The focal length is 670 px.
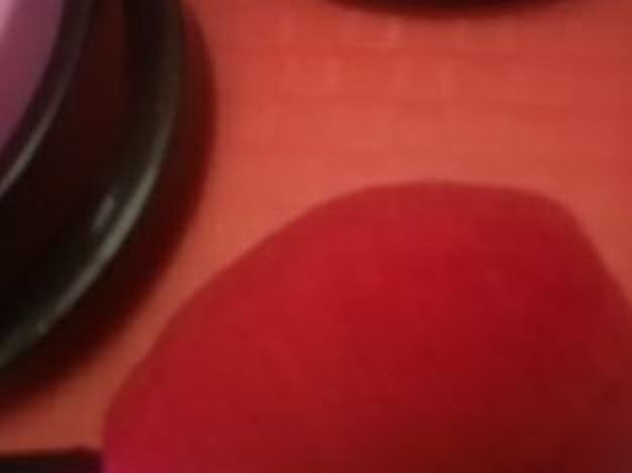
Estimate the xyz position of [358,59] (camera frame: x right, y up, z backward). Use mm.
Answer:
(6, 26, -100)

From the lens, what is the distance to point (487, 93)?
0.095 m

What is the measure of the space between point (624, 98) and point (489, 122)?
20mm

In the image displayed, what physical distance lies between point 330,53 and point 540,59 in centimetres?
3.1

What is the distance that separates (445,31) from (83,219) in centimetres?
5.8

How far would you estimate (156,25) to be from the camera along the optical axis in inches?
3.64

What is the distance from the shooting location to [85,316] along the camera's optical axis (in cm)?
9.1

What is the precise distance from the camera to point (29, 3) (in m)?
0.073

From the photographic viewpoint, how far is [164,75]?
0.297ft

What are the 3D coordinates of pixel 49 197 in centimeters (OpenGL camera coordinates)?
(-3.0, 0.4, -7.7)

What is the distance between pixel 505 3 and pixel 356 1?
0.023m

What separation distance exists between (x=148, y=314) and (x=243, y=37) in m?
0.044

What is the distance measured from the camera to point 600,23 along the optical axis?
9.6cm

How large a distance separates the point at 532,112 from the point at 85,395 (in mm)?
71

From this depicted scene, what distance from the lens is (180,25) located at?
9.5cm

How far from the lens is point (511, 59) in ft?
0.314

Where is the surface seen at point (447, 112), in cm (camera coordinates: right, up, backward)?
(1.9, 1.8, -9.5)

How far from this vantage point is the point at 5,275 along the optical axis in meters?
0.078
